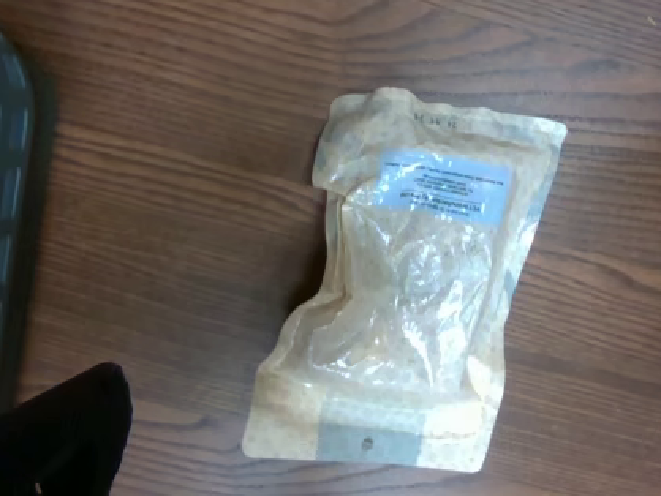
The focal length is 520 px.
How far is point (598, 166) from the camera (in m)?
0.321
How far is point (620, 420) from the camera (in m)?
0.342
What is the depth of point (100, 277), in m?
0.323
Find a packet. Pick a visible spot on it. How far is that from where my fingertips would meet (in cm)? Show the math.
Where the fingertips would meet: at (386, 395), depth ≈ 9.5 cm
Packet: at (380, 378), depth ≈ 29.3 cm
Ahead = object depth − fingertip depth = 29.3 − 9.5 = 19.8 cm
Right of the fingertips ≈ -0.6 cm
Down from the fingertips ≈ 6.0 cm
Straight-line distance = √(ahead² + right² + down²) = √(19.8² + (-0.6)² + 6.0²) = 20.7 cm
